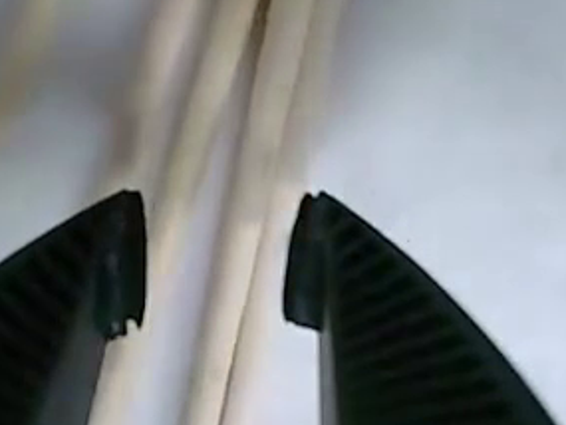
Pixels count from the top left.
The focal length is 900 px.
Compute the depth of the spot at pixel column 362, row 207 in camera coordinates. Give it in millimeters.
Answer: 154 millimeters.
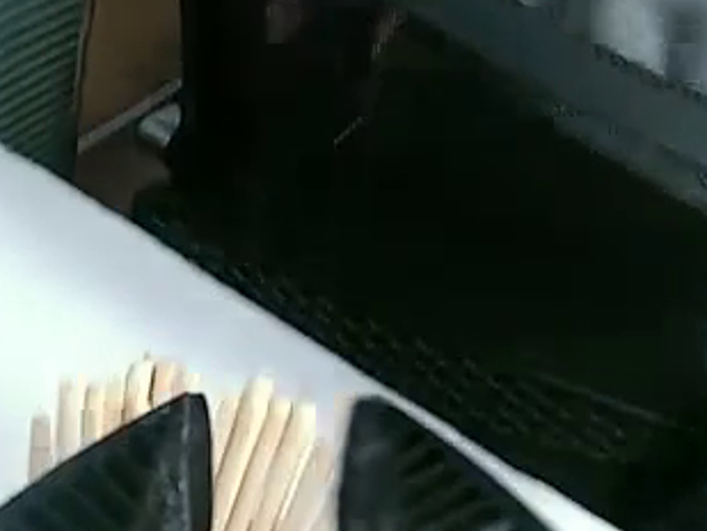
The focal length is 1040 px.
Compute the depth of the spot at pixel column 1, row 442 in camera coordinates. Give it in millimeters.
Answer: 412 millimeters.
